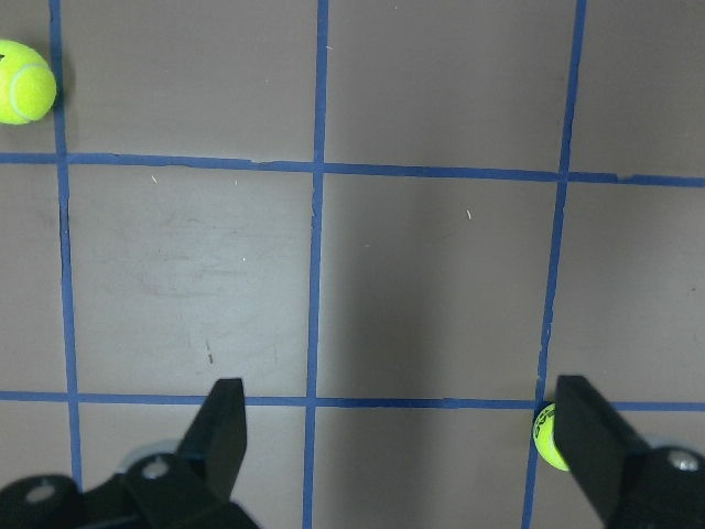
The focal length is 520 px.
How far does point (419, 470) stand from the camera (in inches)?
21.46

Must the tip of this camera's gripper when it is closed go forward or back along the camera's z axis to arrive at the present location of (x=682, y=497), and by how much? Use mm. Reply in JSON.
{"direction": "back", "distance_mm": 72}

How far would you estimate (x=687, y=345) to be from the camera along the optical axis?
53.7cm

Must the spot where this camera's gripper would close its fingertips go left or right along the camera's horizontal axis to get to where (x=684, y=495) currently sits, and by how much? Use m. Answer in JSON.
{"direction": "right", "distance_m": 0.044}

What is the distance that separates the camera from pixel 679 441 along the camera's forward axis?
1.814ft

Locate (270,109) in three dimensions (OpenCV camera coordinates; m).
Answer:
(-0.084, -0.141, 0.475)

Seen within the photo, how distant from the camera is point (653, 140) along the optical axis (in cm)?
49.7

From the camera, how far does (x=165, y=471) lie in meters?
0.10

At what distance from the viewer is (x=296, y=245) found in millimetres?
497

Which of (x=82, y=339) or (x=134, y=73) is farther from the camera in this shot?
(x=82, y=339)

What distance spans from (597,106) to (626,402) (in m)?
0.31

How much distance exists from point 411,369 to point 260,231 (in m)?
0.20

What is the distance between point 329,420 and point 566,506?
279 millimetres

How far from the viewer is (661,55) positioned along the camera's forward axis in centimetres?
48.4

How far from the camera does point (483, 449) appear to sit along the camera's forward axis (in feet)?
1.79

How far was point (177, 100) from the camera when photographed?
0.47 meters

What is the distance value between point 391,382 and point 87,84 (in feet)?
1.32

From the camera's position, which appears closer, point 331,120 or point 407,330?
point 331,120

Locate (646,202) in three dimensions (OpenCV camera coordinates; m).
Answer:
(0.281, -0.060, 0.508)

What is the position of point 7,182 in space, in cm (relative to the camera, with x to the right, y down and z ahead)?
(-32.7, -7.4, 47.4)

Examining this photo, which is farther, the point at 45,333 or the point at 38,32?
the point at 45,333

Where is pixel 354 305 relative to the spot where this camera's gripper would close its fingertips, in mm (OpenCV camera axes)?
(-19, 4, 351)

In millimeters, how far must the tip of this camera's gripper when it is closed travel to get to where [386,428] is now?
399

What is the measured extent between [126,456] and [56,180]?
281 mm

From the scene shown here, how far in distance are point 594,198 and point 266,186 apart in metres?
0.32
